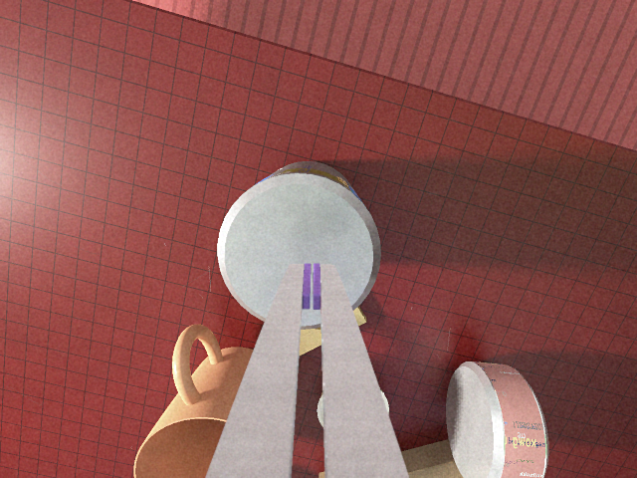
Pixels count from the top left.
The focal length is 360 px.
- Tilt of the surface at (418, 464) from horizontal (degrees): 89°
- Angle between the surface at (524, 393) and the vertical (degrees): 22°
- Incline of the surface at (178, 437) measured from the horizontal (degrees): 84°
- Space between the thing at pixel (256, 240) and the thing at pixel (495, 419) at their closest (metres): 0.125 m
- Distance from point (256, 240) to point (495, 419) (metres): 0.193 m
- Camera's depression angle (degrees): 75°
